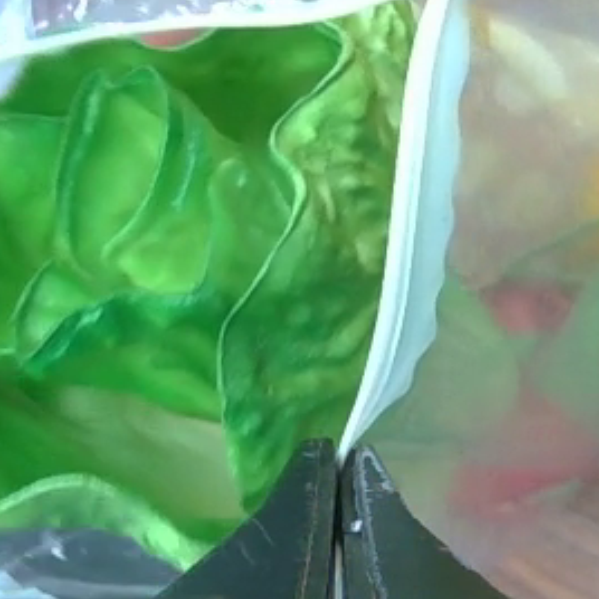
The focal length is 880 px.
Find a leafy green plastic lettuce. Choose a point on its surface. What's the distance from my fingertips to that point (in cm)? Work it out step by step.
Where the fingertips would meet: pixel (338, 459), depth ~ 14.9 cm
Leafy green plastic lettuce: pixel (153, 229), depth ~ 17.4 cm
Ahead = object depth - fingertip depth = 17.4 - 14.9 = 2.5 cm
Right of the fingertips ~ -3.7 cm
Down from the fingertips ~ -4.3 cm
Straight-line distance = sqrt(ahead**2 + right**2 + down**2) = sqrt(2.5**2 + (-3.7)**2 + (-4.3)**2) = 6.2 cm
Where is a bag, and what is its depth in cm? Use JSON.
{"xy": [369, 182], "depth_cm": 15.8}
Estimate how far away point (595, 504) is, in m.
0.383
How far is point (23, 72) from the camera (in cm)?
17.4
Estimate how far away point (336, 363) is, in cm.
16.7
